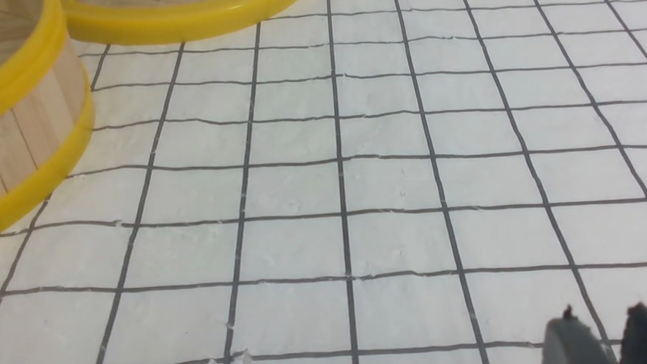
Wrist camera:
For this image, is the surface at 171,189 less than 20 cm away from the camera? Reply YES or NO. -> NO
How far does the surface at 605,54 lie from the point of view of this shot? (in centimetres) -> Somewhere near 40.3 cm.
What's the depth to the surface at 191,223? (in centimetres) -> 30.8 cm from the camera.
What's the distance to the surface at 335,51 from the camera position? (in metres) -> Estimated at 0.419 m.
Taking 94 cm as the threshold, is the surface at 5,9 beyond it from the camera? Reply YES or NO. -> NO
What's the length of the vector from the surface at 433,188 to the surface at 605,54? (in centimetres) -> Roughly 16.7 cm.
